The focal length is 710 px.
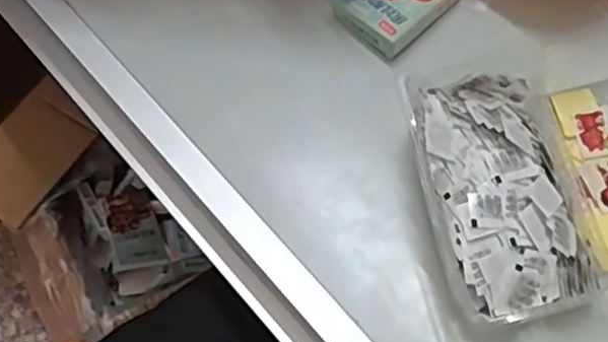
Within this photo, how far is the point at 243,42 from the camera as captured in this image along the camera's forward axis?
23.42 inches

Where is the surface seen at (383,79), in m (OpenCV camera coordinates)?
(0.064, -0.072, 0.561)

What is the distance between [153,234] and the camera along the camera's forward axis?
0.97 meters

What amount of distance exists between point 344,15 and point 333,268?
20.6cm

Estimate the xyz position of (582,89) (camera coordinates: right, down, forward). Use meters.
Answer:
(0.219, -0.064, 0.544)

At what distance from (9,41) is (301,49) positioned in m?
0.67

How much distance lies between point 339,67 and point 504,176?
0.18 meters

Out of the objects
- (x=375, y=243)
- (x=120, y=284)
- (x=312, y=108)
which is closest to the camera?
(x=375, y=243)

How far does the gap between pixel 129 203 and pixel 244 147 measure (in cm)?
48.0

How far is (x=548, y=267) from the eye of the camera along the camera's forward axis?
0.44 m

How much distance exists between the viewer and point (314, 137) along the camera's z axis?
1.818 feet

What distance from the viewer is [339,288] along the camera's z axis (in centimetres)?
49.9

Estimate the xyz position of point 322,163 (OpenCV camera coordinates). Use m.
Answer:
(0.015, -0.005, 0.544)

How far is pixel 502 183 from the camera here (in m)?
0.46

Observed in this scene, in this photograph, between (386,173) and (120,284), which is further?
(120,284)

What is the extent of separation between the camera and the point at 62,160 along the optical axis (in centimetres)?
97.4

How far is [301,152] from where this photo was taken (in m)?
0.55

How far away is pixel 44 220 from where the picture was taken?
3.179 feet

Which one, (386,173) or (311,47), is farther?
(311,47)

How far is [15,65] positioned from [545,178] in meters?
0.89

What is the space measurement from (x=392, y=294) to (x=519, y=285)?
0.09 metres

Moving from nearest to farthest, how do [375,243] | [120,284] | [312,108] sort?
1. [375,243]
2. [312,108]
3. [120,284]
